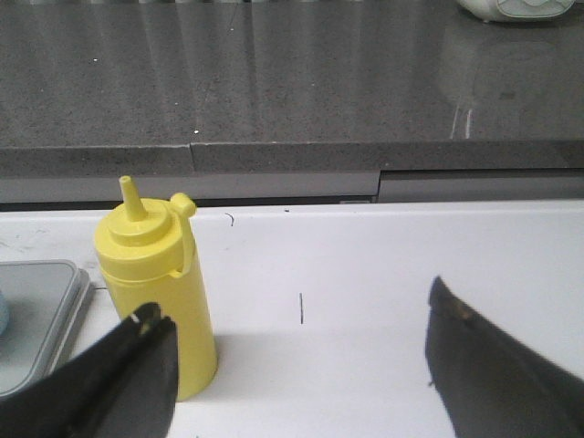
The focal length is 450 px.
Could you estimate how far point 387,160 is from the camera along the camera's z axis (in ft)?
1.706

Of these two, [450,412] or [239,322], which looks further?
[239,322]

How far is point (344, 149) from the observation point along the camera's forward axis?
51.0 centimetres

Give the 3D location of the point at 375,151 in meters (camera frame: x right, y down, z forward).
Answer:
(0.098, -0.066, 0.512)

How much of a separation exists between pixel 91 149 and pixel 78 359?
47.0cm

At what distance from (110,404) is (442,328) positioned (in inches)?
2.80

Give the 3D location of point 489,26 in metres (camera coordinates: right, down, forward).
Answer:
(0.369, -0.335, 0.836)

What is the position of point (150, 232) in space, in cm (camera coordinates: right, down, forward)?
(-8.4, 1.4, 27.3)

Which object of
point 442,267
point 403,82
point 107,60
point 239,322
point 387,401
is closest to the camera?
point 387,401

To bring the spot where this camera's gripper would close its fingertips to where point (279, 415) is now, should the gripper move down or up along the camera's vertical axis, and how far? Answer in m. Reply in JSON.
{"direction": "down", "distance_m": 0.131}

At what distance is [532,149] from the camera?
0.512 m

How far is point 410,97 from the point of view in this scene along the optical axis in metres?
0.599

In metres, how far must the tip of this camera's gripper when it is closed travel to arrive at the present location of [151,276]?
0.181

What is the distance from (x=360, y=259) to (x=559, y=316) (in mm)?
194

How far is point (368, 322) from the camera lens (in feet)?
1.402

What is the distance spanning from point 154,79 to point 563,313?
1.920 ft

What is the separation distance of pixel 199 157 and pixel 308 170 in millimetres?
128

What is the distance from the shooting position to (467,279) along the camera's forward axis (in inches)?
18.42

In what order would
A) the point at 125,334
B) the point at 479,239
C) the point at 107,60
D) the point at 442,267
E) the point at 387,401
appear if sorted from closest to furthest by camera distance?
the point at 125,334 < the point at 387,401 < the point at 442,267 < the point at 479,239 < the point at 107,60

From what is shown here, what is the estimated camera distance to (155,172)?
1.724 feet

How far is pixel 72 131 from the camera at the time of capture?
1.758ft

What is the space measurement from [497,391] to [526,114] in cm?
55.6

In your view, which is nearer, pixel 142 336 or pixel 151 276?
pixel 142 336

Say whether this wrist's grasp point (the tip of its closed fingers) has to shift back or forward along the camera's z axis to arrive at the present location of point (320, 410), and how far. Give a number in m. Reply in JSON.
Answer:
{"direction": "forward", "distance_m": 0.244}

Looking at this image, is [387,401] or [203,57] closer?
[387,401]

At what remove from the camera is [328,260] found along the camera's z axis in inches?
19.37

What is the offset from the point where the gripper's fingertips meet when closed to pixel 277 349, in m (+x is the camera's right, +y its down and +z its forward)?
(-0.013, 0.095, 0.288)
